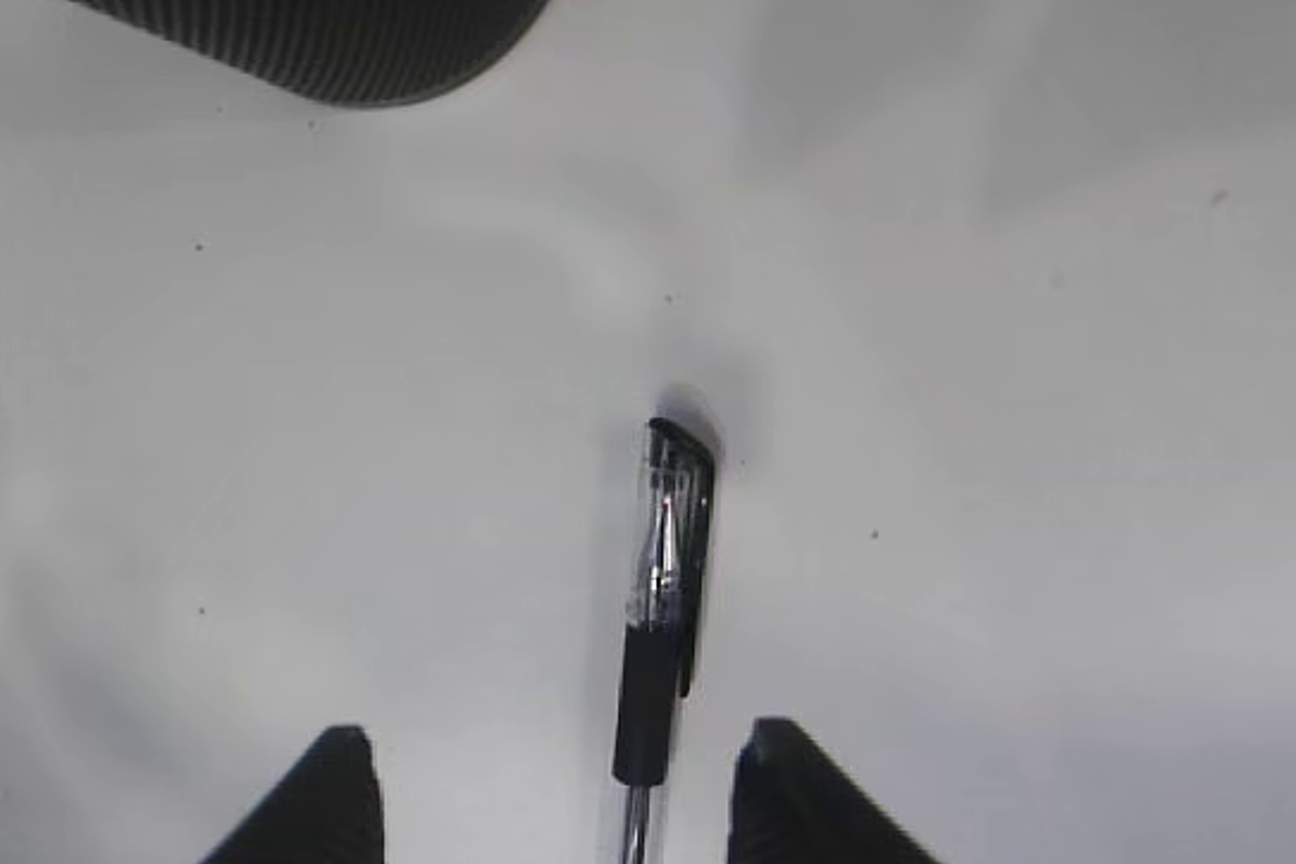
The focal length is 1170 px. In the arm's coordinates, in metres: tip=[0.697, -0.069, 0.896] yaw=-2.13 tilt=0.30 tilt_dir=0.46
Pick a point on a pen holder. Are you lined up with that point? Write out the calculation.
Pen holder: at (304, 27)
Where the gripper would land: (671, 511)
Offset right in the image ≈ -0.047 m
Offset up in the image ≈ 0.078 m
Image right, in the arm's axes = (cos(yaw), sin(yaw)) = (cos(-2.13), sin(-2.13)) = (-0.531, -0.848)
Image up, in the arm's axes = (-sin(yaw), cos(yaw)) = (0.848, -0.531)
Move = offset right * image right + offset up * image up = -0.047 * (-0.531, -0.848) + 0.078 * (0.848, -0.531) = (0.091, -0.002) m
Target = tip + move = (0.697, -0.069) + (0.091, -0.002) = (0.788, -0.071) m
Length of the move = sqrt(0.091^2 + (-0.002)^2) = 0.091 m
Lined up (within 0.02 m)? 0.091 >= 0.02, so no
